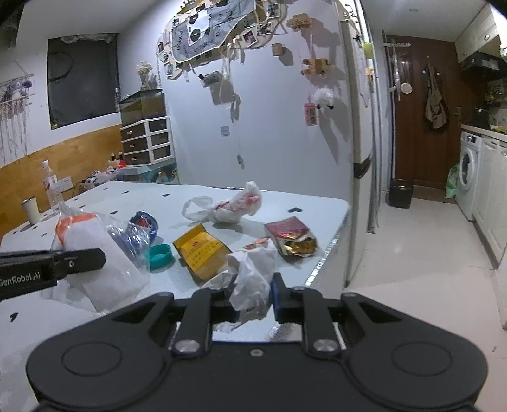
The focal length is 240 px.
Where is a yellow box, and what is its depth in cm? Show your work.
Pixel: (203, 250)
Endpoints: (185, 264), (219, 240)
Apparent span = sqrt((219 - 185)**2 + (264 - 240)**2) = 42 px
Actual span ~ 5.6 cm
Distance = focal length * actual span / apparent span = 240 * 5.6 / 42 = 32.0 cm
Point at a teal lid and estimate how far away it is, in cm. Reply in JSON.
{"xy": [160, 255], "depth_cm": 35.8}
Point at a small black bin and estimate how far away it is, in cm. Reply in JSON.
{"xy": [401, 195], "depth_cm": 206.6}
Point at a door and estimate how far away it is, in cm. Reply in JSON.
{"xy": [421, 111], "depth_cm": 209.5}
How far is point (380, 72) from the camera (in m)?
1.968
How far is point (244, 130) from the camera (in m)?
1.147
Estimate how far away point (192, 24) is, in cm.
97.8
